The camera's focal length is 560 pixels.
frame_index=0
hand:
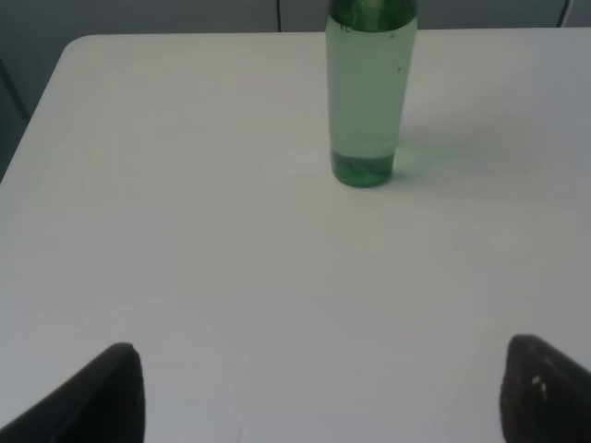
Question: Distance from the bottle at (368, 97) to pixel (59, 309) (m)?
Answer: 0.275m

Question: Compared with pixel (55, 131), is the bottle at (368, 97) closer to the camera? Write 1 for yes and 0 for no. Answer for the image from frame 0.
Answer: 1

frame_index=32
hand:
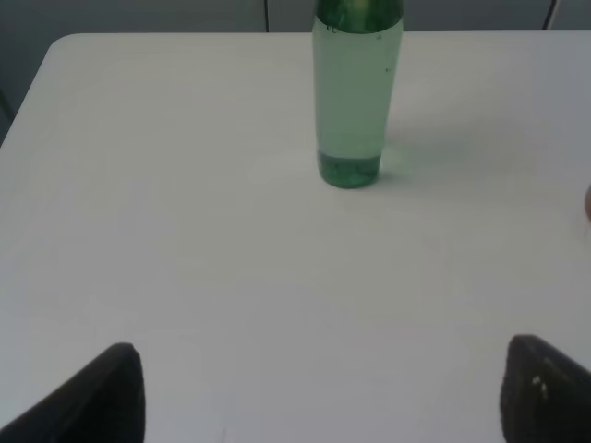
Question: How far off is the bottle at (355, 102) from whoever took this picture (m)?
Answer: 0.405m

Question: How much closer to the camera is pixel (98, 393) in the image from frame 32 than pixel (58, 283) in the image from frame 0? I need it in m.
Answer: 0.343m

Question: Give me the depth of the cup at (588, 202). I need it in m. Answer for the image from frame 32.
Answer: 0.439m

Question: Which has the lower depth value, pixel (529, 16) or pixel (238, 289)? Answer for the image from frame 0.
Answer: pixel (238, 289)

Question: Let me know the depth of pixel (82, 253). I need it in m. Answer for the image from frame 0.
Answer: 0.453m

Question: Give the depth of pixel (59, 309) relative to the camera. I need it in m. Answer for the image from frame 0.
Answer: 0.419m

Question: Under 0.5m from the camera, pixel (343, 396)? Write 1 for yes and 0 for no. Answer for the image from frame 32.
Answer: 1

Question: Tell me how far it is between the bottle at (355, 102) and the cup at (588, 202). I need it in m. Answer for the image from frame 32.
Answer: 0.199m

